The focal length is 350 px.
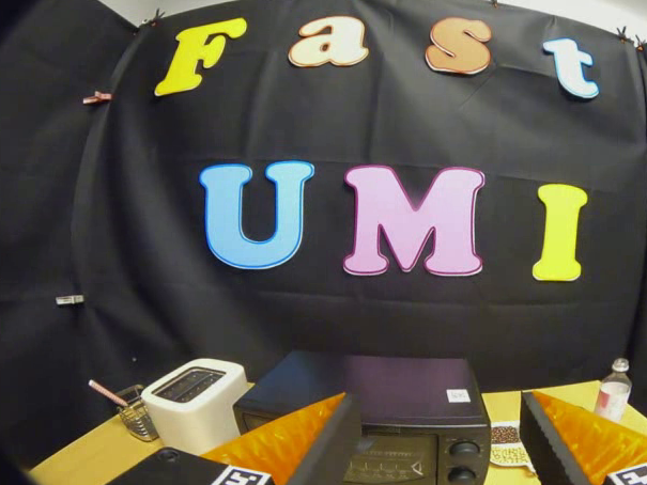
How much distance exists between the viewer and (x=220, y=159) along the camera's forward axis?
3.036ft

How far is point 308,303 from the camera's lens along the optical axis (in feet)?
2.938

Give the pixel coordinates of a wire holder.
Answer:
[138,420]

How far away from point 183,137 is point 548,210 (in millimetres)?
1072

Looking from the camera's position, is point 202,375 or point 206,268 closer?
point 202,375

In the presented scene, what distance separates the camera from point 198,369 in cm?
59.1

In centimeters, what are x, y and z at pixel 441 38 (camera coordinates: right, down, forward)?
(28.8, -70.5, 83.9)

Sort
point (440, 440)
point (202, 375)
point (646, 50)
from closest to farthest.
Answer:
1. point (440, 440)
2. point (202, 375)
3. point (646, 50)

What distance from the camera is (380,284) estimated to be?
869mm

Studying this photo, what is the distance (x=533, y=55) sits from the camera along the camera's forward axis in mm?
808

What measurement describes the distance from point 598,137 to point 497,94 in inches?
14.27

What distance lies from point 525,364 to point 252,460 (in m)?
0.975

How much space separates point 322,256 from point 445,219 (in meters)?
0.331

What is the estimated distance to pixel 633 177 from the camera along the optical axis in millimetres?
760

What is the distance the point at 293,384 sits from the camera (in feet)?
1.614

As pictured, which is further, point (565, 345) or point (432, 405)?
point (565, 345)

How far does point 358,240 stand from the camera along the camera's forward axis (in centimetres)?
87.7

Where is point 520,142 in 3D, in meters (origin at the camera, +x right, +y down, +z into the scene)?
(0.519, -0.329, 0.818)
